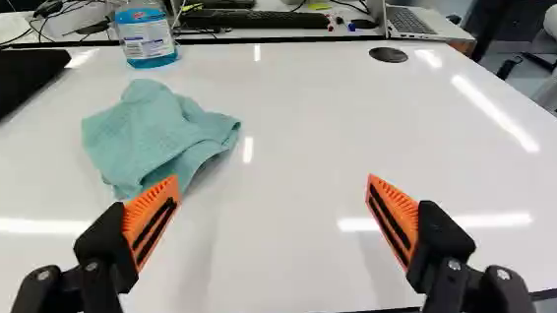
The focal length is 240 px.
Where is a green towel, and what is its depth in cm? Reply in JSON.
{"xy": [156, 134], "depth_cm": 27.7}
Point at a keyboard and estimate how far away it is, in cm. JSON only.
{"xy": [402, 18], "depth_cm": 74.9}
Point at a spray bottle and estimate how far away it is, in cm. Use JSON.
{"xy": [141, 24], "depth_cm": 44.8}
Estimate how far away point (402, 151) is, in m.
0.330
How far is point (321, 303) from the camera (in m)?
0.194
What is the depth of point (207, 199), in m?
0.266
